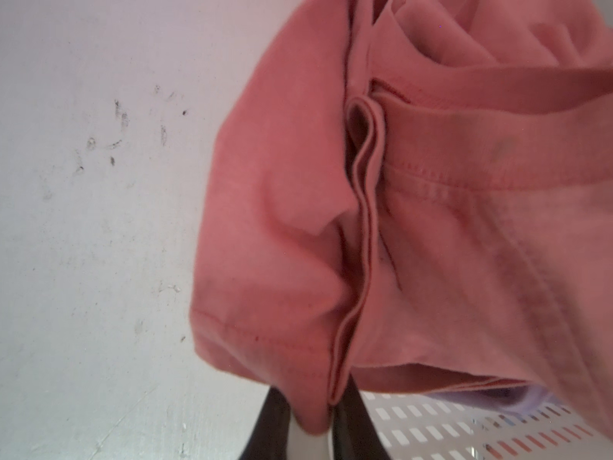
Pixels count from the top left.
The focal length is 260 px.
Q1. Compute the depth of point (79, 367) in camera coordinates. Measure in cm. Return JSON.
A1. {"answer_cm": 15}

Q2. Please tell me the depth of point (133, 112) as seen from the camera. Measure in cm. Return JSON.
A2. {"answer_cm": 17}

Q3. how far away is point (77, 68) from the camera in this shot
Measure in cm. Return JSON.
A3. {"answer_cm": 17}

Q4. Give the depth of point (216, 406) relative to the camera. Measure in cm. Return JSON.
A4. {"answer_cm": 17}

